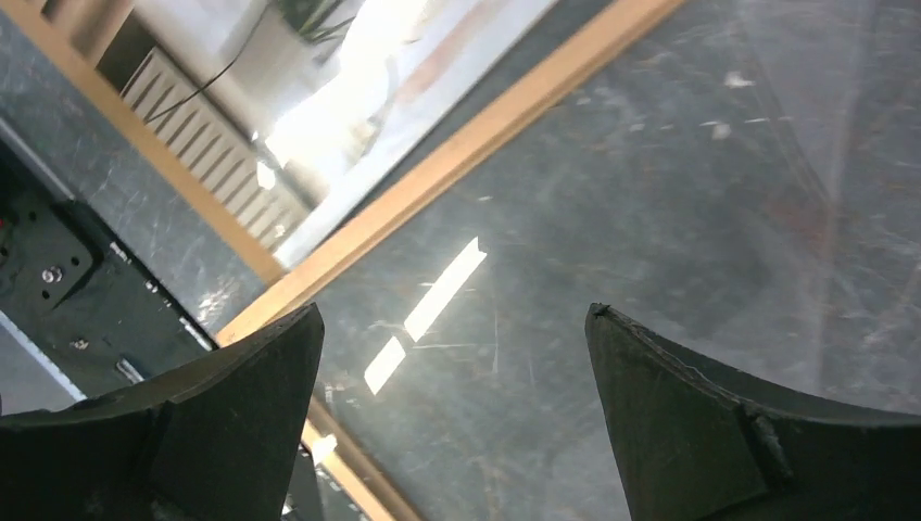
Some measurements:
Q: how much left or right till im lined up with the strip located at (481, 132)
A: 14 millimetres to the right
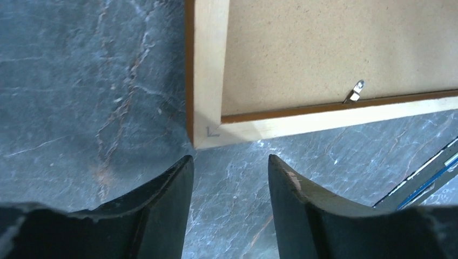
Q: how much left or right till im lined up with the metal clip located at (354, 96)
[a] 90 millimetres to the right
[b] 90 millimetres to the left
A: [a]
